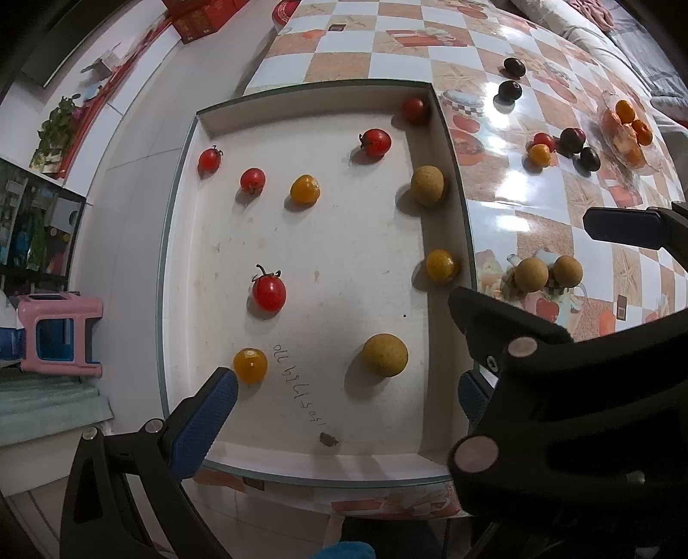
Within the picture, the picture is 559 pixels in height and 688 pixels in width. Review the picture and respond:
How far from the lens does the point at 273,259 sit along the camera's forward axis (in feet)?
0.594

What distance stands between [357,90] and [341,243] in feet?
0.433

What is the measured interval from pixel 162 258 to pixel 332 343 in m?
0.139

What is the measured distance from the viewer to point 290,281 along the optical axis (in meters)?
0.178

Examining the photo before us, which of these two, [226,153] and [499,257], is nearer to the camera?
[499,257]

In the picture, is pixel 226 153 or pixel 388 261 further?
pixel 226 153

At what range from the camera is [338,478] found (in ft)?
0.451

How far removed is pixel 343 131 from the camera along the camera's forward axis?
0.623ft

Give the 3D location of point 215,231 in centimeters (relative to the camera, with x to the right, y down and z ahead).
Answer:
(-10.4, -4.9, 18.8)

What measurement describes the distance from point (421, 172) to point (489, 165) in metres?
0.078

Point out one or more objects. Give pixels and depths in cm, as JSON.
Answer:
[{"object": "yellow cherry tomato", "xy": [250, 364], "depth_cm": 15.6}, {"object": "white tray", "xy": [301, 467], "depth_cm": 15.4}]

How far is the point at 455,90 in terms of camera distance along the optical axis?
19.0cm

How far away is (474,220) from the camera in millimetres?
178

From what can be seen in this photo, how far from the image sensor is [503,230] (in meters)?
0.175

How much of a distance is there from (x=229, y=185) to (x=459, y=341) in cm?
21.2

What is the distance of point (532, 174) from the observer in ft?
0.579

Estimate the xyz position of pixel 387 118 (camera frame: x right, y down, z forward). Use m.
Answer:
(0.034, -0.149, 0.189)
